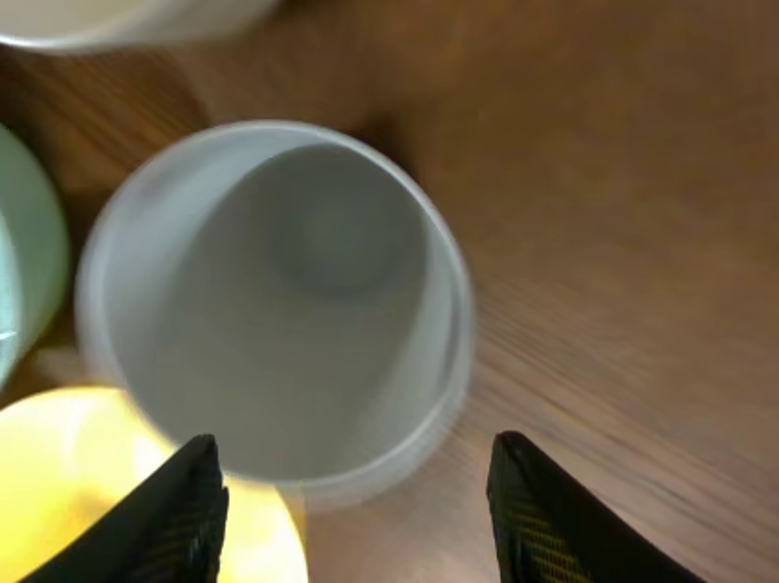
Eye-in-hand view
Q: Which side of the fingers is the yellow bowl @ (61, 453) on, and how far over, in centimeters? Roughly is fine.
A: left 11
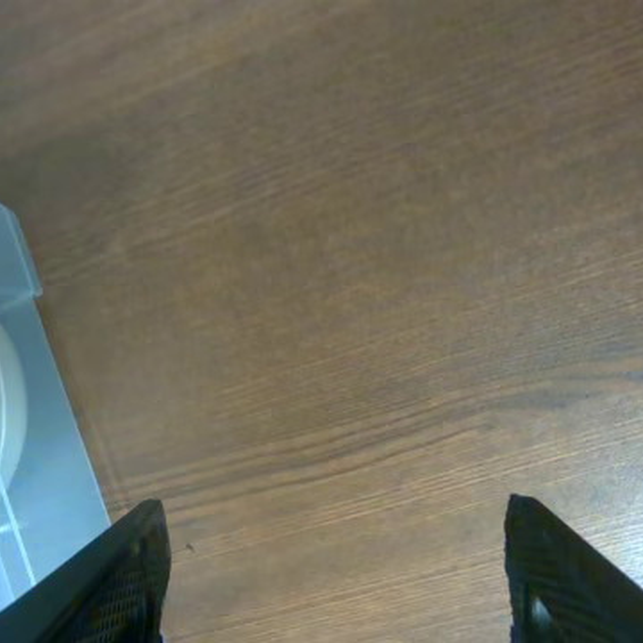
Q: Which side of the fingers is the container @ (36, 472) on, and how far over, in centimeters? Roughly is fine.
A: left 17
